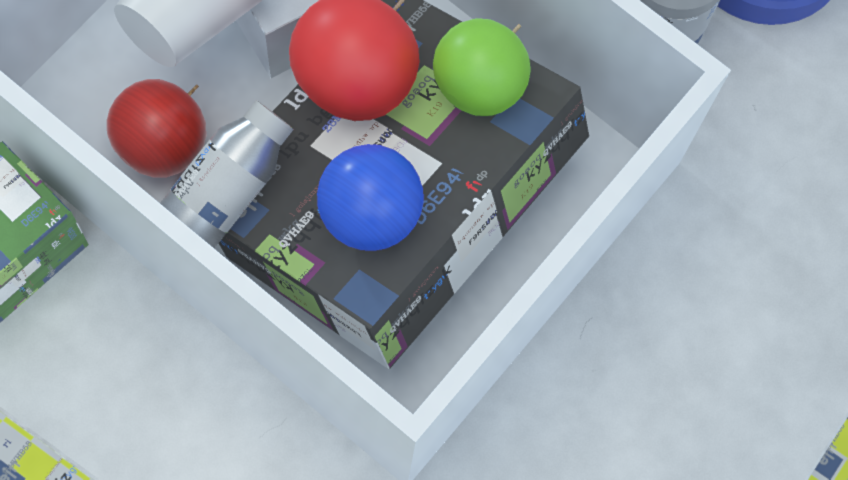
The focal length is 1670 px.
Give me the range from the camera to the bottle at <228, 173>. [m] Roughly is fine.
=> I'd say 1.04 m.
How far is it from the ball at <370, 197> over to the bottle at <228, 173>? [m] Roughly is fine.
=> My estimate is 0.10 m.
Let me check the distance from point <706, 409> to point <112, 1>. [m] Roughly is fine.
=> Approximately 0.51 m.
